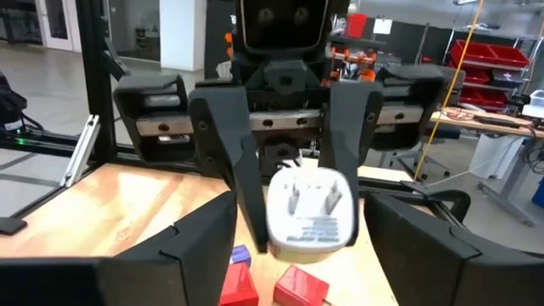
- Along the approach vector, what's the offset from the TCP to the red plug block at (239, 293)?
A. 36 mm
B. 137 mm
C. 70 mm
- B
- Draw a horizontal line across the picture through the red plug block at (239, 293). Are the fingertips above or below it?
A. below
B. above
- B
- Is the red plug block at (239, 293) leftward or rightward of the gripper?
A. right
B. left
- B
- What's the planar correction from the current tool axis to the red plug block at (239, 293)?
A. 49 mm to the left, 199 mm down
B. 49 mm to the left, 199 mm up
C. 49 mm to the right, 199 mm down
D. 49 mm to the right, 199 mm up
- A
